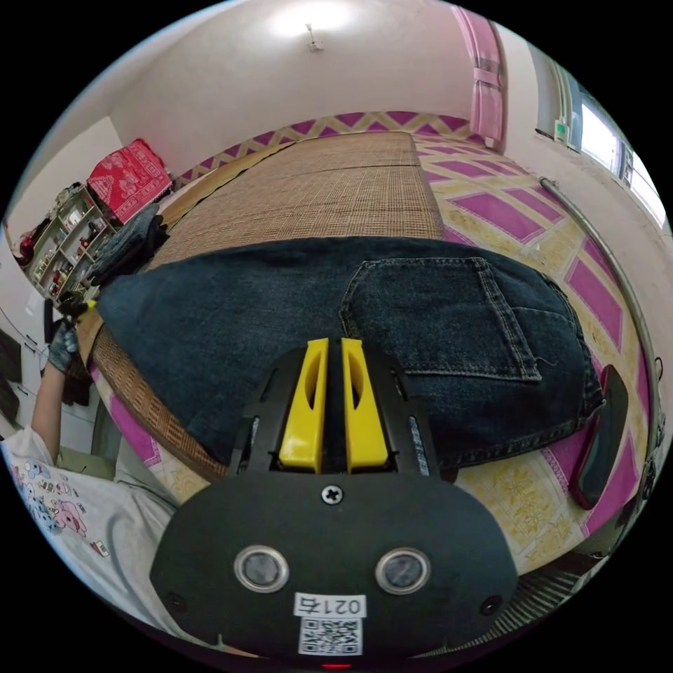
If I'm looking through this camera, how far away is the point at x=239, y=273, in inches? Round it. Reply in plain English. Along the camera's viewing axis, the point at x=239, y=273 is 13 inches out.
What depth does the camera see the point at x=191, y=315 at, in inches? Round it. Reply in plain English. Along the camera's viewing axis, the point at x=191, y=315 is 12 inches out.
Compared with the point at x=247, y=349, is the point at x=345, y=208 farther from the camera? yes
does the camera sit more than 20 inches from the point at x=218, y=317 no
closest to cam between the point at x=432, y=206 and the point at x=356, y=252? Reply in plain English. Of the two, the point at x=432, y=206 and the point at x=356, y=252, the one nearest the camera is the point at x=356, y=252.
